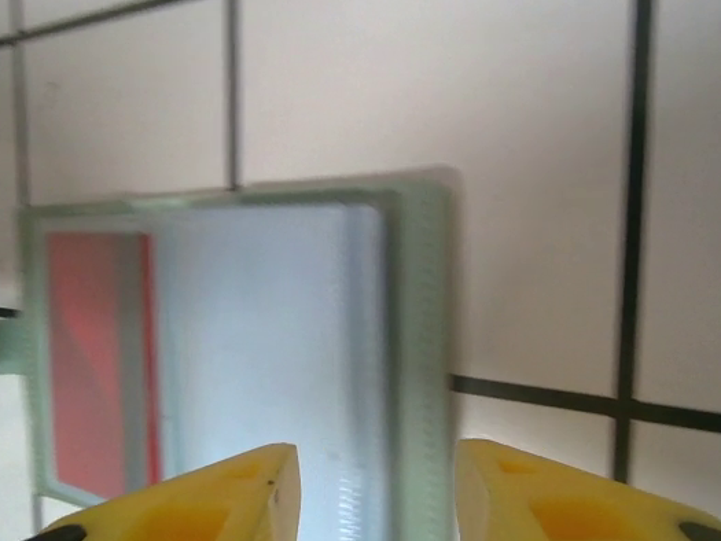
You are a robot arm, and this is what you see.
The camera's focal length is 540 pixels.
Operator: Say the depth of the spot at <687, 91>. Answer in inches.
Robot: 3.8in from the camera.
Operator: Camera-to-spot at <70, 287> range? Answer in inches.
Robot: Close to 7.3in.
Operator: Between the spot at <687, 91> and the spot at <489, 67>, how far is it? Answer in inches.
Robot: approx 1.5in
Operator: From the camera's point of view, which is nearer: the spot at <489, 67> or the spot at <78, 477>?
Robot: The nearer one is the spot at <489, 67>.
Operator: How far back from the lens is the spot at <528, 26>? Answer in inches.
Robot: 4.3in from the camera.
